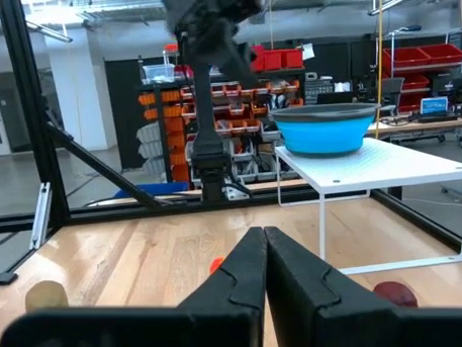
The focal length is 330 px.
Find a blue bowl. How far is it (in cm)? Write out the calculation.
Pixel: (324, 129)
Edges: (281, 132), (368, 127)
Span in pixels = sqrt((368 - 281)^2 + (132 - 127)^2) = 87 px
True span: about 14.6 cm
Distance from the camera = focal length * true span / span in pixels = 330 * 14.6 / 87 = 55.4 cm
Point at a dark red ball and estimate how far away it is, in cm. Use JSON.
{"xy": [393, 291], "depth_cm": 35.4}
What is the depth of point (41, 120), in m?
0.688
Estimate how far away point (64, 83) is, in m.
4.883
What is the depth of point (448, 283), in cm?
42.1
